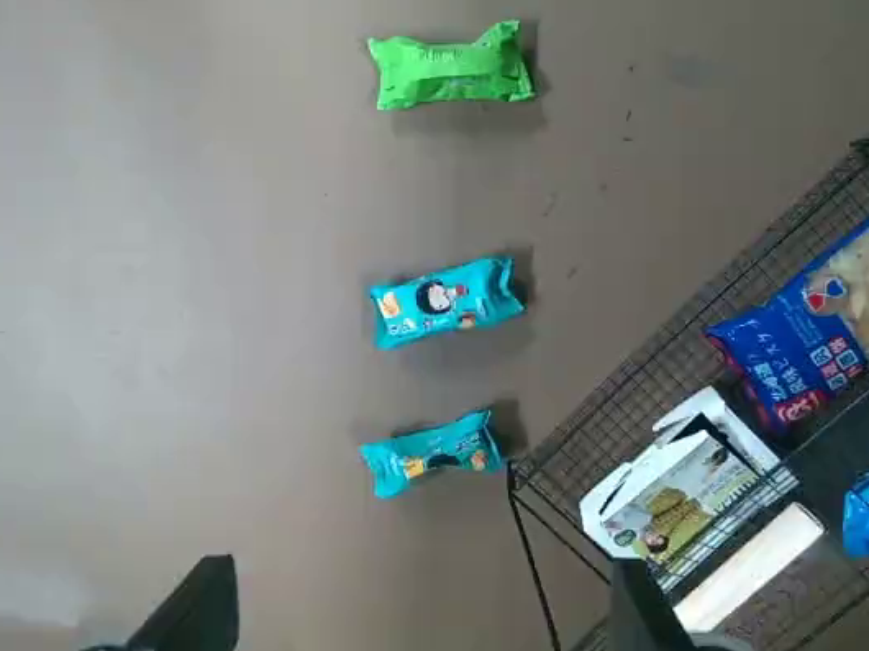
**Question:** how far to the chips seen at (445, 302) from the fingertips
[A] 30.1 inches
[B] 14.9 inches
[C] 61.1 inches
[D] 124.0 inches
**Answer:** [B]

